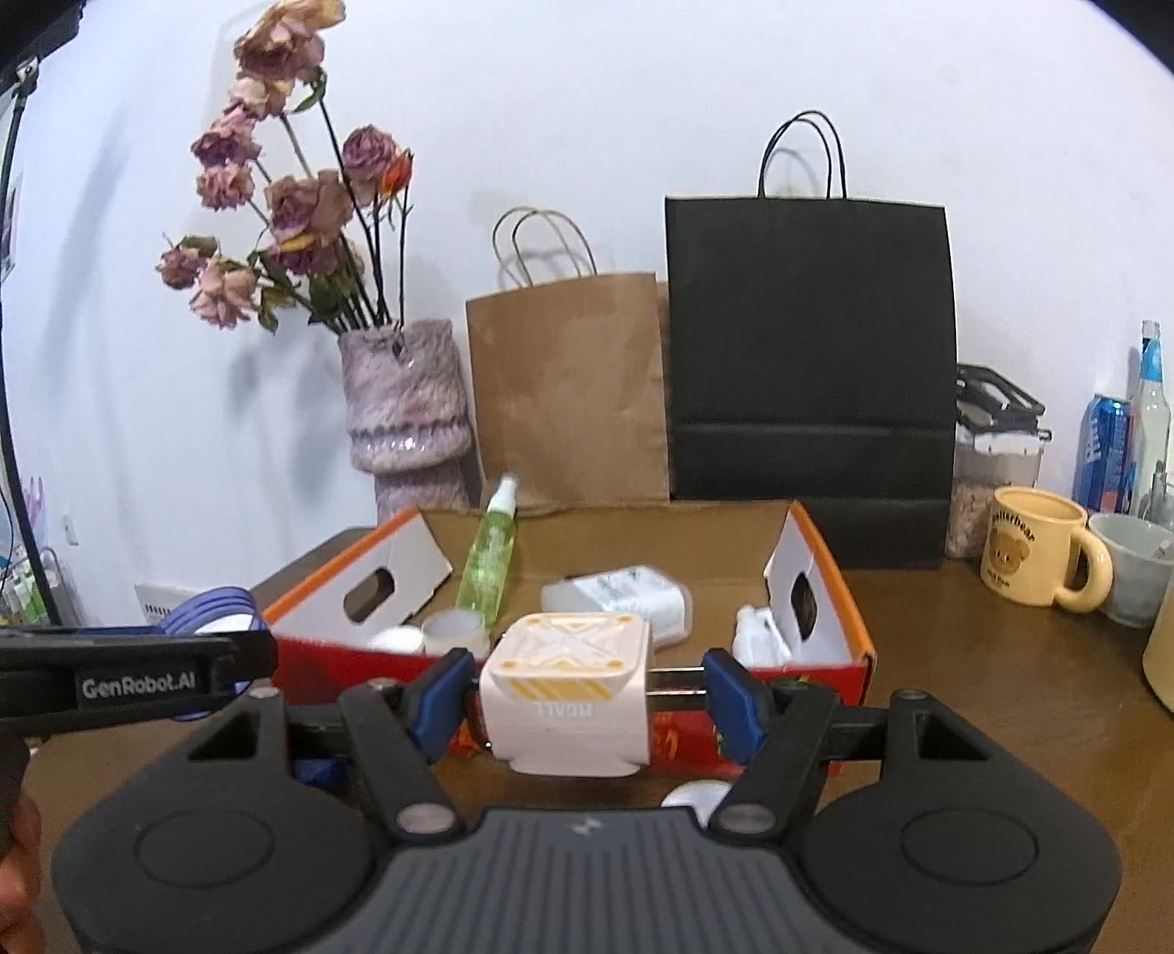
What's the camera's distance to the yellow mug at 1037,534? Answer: Estimated at 32.7cm.
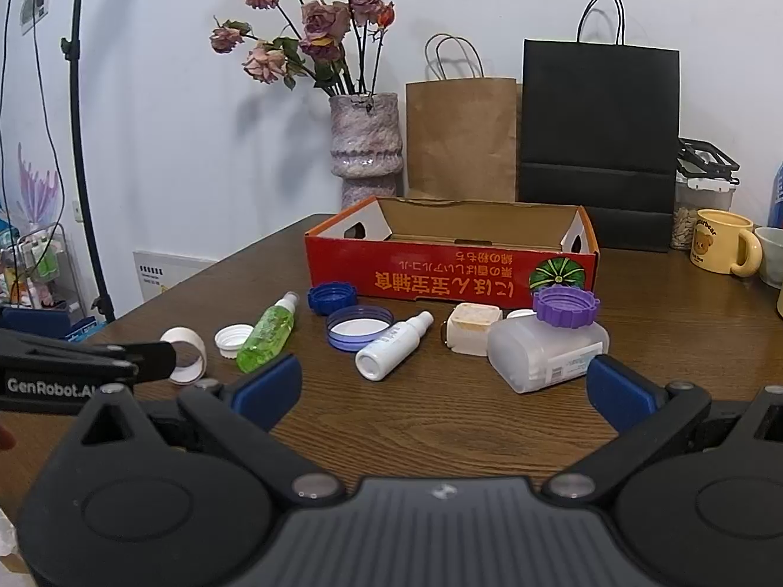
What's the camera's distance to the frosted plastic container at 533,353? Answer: Estimated at 31.7cm.
